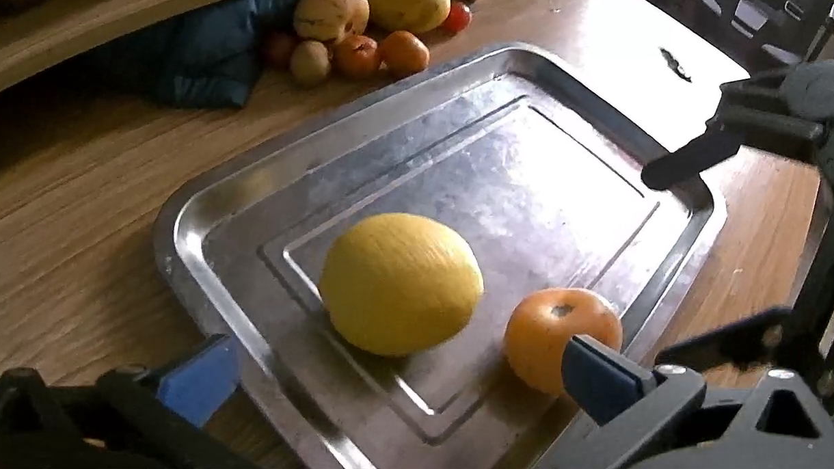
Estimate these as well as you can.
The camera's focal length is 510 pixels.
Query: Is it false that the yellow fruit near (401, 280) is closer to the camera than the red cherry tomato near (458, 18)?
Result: no
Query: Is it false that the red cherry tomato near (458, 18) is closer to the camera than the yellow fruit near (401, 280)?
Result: yes
